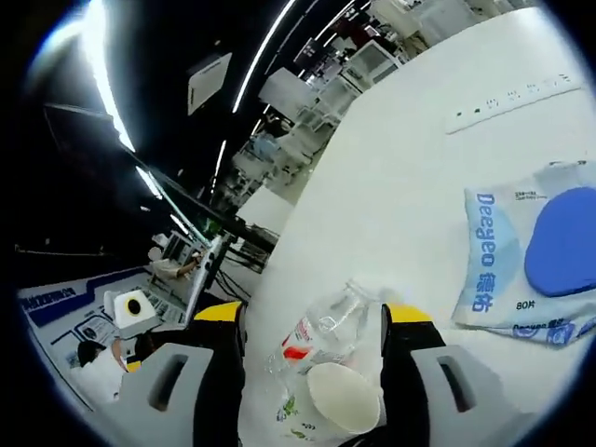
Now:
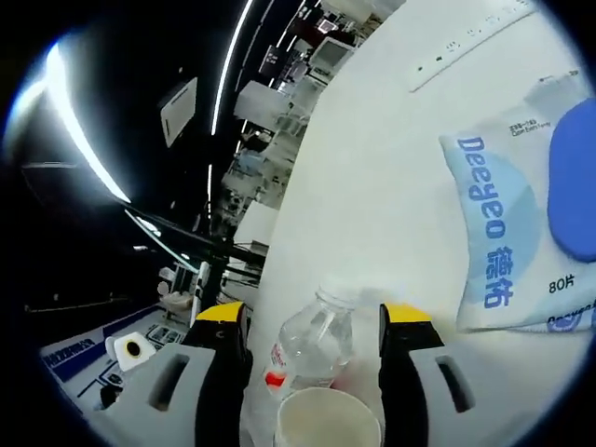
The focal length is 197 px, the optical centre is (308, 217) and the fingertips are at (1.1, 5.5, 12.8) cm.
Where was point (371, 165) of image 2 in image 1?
[398, 187]
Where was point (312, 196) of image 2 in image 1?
[331, 198]
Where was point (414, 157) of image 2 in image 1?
[438, 192]
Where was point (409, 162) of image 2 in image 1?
[433, 195]
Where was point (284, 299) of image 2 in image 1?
[292, 287]
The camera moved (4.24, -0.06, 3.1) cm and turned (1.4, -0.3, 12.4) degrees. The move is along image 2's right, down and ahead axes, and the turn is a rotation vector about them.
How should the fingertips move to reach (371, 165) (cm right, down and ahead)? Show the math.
In image 1: (398, 187)
Lens distortion: too large to triangulate
Depth ≈ 21.8 cm
Right of the camera ≈ 7.3 cm
Down from the camera ≈ -6.1 cm
Offset = (right, down, depth) - fingertips = (7.3, -6.1, 21.8) - (1.1, 5.5, 12.8) = (6.2, -11.6, 9.0) cm
Would the fingertips close on that exact spot? no
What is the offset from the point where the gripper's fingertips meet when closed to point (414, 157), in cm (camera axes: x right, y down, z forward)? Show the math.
In image 1: (438, 192)
Lens distortion: too large to triangulate
Depth ≈ 15.3 cm
Right of the camera ≈ 9.5 cm
Down from the camera ≈ -5.3 cm
Offset = (right, down, depth) - fingertips = (9.5, -5.3, 15.3) - (1.1, 5.5, 12.8) = (8.4, -10.8, 2.5) cm
Would the fingertips close on that exact spot? no
